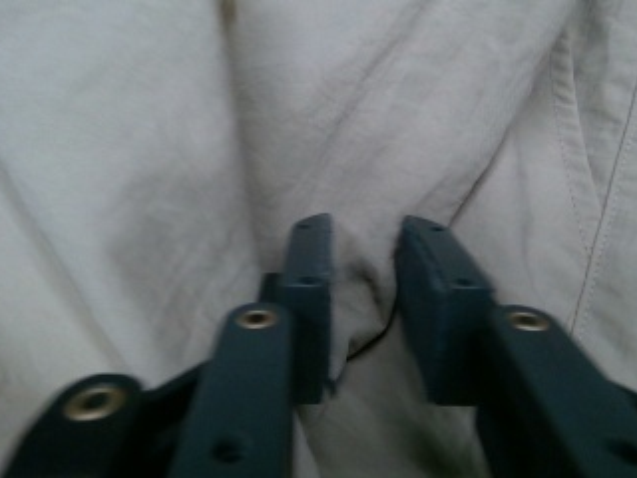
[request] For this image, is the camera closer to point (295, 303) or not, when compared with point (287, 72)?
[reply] yes
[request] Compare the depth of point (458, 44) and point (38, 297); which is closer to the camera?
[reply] point (38, 297)
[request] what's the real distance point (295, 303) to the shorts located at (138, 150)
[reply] 70mm
